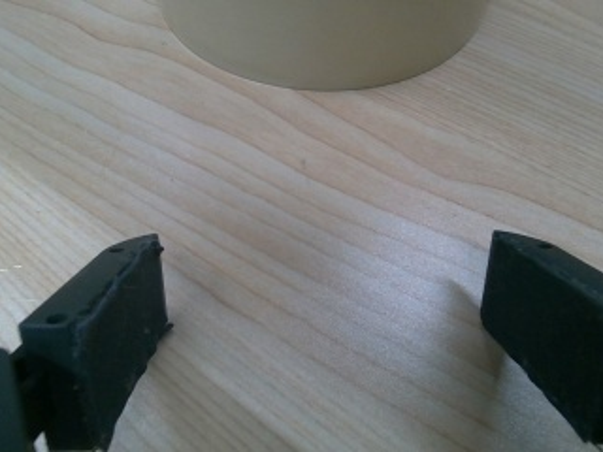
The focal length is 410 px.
Find the difference in distance from the camera, the spot at pixel x=244, y=49 versus the spot at pixel x=462, y=381. (in centimetres) Just the number. 3.7
If I'm looking through this camera, how far away is the spot at pixel x=236, y=326 in centimetres? Just the number. 10.0
How far into the scene is the spot at pixel x=526, y=226, counting from the camera in centimetres? Just the number. 11.6
How far is the spot at pixel x=338, y=48 from where the picture was taken in centimetres? Just the number. 12.5
Between the spot at pixel x=481, y=61 and the spot at pixel x=357, y=322, how far is it in centimetres? Just the number. 10.8
Distance of the spot at pixel x=357, y=322 from camera < 30cm? True or false? True
Give the depth of the spot at pixel x=481, y=61 relative to the camera. (in centimetres) Just the number. 14.8
Work out how far the spot at pixel x=462, y=381 is from the spot at pixel x=236, y=326. (in centimetres) Just the number. 5.4
